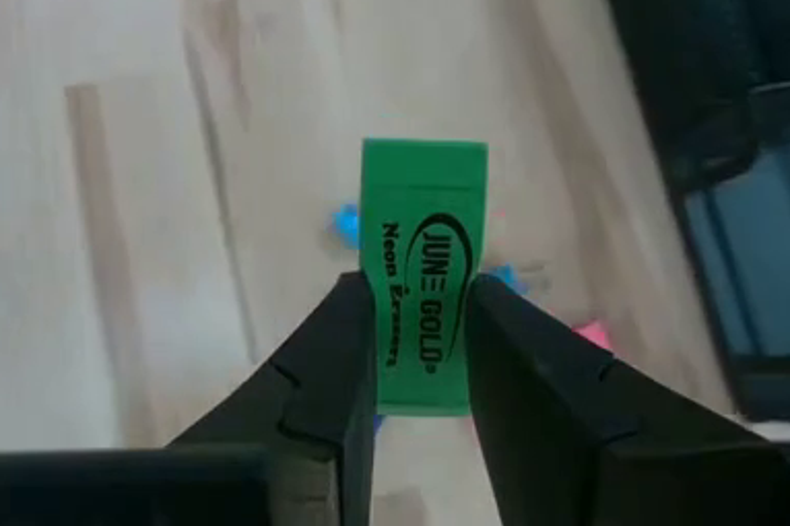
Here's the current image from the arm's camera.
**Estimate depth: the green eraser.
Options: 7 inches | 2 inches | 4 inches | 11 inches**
4 inches

